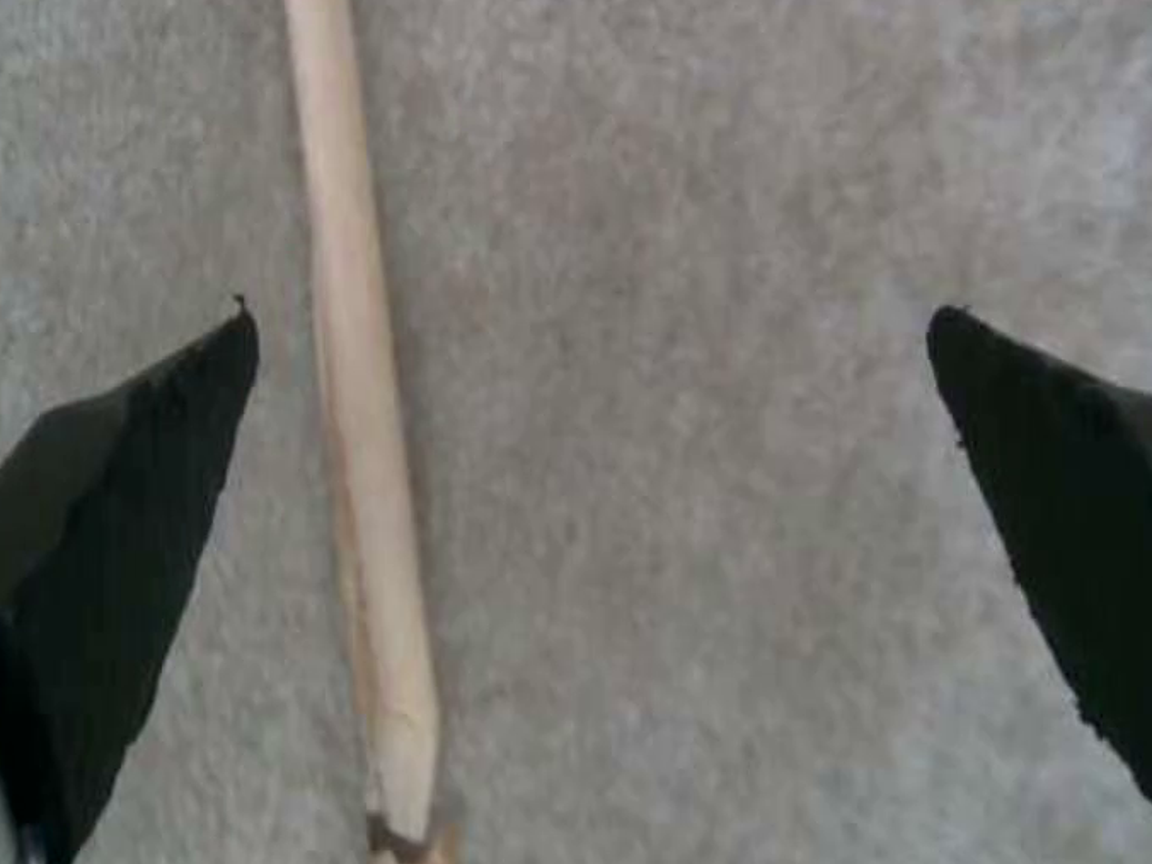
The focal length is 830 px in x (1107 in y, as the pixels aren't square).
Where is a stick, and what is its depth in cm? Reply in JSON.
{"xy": [351, 293], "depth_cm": 18.9}
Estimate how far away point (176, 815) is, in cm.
19.5
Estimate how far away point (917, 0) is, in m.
0.203
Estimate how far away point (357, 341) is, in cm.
19.0
